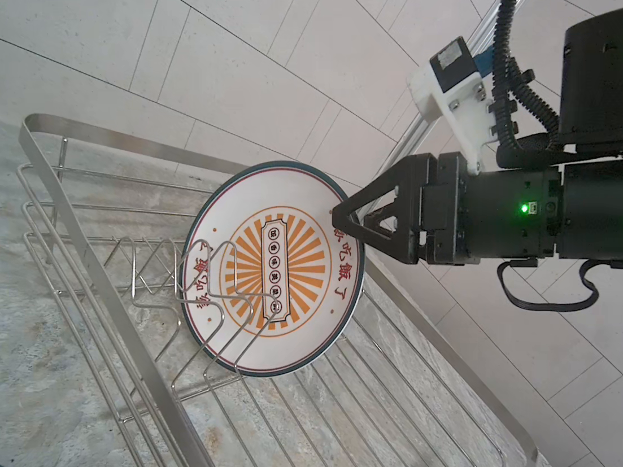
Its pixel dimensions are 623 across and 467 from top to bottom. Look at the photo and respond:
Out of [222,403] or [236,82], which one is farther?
[236,82]

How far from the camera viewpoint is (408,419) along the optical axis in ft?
1.418

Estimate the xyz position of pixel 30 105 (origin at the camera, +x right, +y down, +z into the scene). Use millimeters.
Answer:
(-328, -136, 488)

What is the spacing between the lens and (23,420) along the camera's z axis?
0.757ft

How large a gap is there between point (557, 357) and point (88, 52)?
2.733 ft

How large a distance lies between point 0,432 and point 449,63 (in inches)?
14.07

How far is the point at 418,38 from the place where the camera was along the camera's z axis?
746 mm

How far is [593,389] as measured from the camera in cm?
59.9

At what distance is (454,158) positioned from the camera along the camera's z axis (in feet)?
0.786

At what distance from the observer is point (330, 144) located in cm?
78.6

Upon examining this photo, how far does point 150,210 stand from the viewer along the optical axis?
47.4 cm

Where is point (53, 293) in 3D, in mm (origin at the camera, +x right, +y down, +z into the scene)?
(-203, 46, 308)

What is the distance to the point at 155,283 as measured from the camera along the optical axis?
15.15 inches

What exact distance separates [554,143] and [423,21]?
0.586 m

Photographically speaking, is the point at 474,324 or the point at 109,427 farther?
the point at 474,324

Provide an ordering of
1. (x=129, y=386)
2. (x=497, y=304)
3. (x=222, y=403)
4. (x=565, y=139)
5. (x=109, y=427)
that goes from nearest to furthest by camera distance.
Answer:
(x=565, y=139), (x=109, y=427), (x=129, y=386), (x=222, y=403), (x=497, y=304)

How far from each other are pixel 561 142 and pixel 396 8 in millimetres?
546

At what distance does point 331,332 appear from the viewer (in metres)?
0.294

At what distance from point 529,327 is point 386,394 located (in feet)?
1.302

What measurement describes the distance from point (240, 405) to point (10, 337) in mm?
174

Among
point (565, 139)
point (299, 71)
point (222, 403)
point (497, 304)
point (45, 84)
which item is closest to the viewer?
point (565, 139)

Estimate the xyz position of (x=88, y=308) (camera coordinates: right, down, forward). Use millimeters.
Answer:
(-185, 60, 321)

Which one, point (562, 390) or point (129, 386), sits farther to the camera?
point (562, 390)
